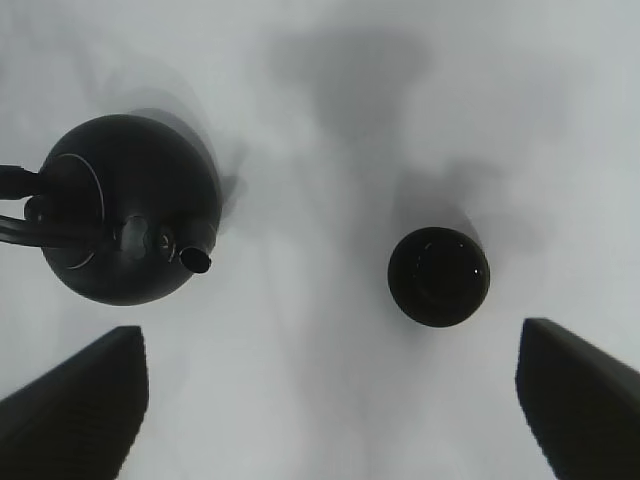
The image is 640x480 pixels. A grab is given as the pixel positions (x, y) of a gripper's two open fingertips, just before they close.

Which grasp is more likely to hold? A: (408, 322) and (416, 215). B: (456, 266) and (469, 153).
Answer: A

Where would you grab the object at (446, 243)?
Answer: [[415, 212], [469, 337]]

